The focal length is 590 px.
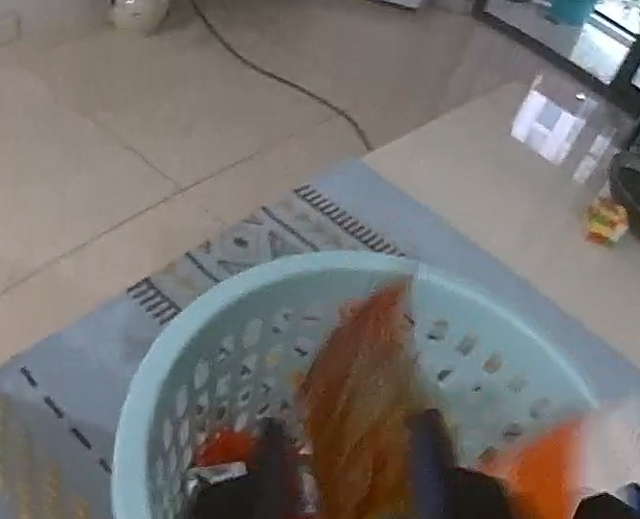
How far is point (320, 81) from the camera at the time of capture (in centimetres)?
182.6

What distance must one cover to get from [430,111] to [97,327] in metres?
1.562

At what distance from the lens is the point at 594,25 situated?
3357mm

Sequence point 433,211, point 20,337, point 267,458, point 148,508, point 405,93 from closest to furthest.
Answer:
1. point 267,458
2. point 148,508
3. point 433,211
4. point 20,337
5. point 405,93

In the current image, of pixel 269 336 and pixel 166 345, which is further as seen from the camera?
pixel 269 336

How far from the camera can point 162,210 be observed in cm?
126.0

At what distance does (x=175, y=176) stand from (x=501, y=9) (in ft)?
7.769

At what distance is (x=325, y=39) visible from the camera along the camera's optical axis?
6.734ft

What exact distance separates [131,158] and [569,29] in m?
2.845

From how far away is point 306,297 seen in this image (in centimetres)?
32.6

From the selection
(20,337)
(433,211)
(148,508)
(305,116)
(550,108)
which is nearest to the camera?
(148,508)

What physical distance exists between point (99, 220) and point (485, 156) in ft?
2.561

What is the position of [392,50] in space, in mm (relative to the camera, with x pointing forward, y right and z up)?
(2145, 268, 794)

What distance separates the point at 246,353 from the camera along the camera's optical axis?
1.044 feet

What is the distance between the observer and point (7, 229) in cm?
110.8

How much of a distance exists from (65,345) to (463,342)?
37.1 cm

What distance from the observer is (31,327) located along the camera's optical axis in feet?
3.214

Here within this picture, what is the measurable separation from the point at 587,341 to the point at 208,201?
0.881 meters

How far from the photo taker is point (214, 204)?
51.75 inches

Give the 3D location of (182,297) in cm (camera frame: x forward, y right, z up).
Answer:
(59.9, -14.1, -3.8)

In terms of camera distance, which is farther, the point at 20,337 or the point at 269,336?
the point at 20,337

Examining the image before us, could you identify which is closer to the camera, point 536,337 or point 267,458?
point 267,458

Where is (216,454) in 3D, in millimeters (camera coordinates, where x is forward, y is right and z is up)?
(338, -63, -116)
